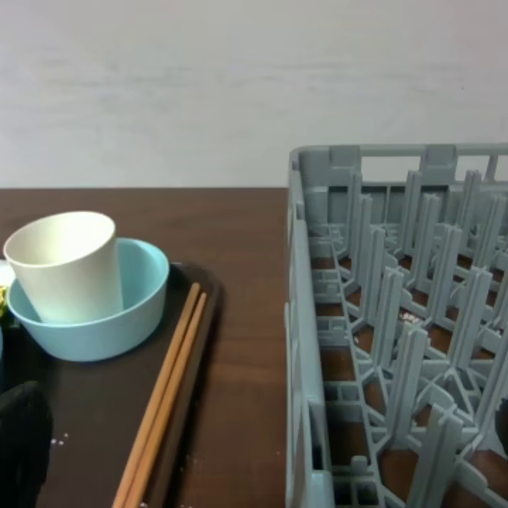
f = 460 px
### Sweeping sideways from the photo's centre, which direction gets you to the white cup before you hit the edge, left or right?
left

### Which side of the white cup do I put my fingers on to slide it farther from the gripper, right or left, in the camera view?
right

